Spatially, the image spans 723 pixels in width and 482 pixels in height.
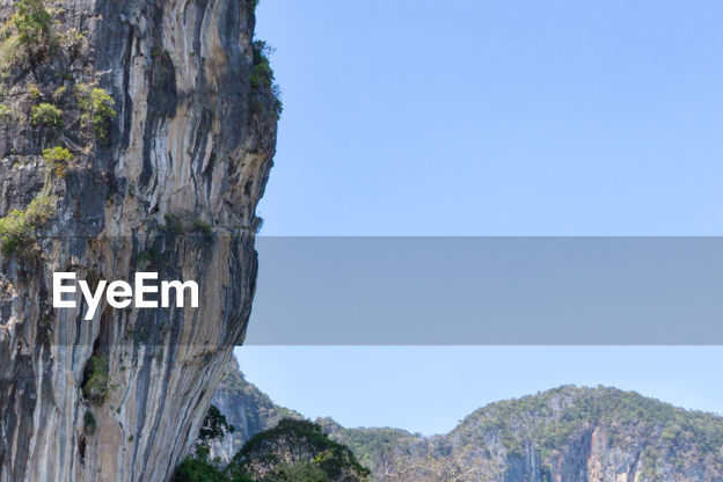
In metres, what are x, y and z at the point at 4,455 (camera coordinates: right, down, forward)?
(-8.51, 5.13, 24.79)

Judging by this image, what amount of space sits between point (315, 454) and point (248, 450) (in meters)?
2.40

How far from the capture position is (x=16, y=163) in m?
26.6

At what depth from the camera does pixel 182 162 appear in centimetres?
2967

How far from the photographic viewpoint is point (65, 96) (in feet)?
90.1

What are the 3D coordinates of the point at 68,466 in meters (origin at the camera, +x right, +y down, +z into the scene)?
(-7.20, 5.56, 25.78)

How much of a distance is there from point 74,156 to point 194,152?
412 cm

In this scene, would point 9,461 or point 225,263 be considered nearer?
point 9,461

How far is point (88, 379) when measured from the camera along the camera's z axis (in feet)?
87.1

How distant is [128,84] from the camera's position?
93.3 ft

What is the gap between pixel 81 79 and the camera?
27.9m

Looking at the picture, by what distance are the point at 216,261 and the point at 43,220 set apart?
5314 millimetres

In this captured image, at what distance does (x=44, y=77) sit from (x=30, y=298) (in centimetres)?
602

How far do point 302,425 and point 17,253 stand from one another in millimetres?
13517

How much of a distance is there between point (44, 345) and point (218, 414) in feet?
42.0

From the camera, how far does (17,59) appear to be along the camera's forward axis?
90.6 ft

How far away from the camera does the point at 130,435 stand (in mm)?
27374

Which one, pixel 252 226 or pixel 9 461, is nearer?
pixel 9 461

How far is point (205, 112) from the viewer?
30.3 m

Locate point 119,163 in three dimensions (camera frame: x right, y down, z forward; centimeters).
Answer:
(-627, -201, 2762)
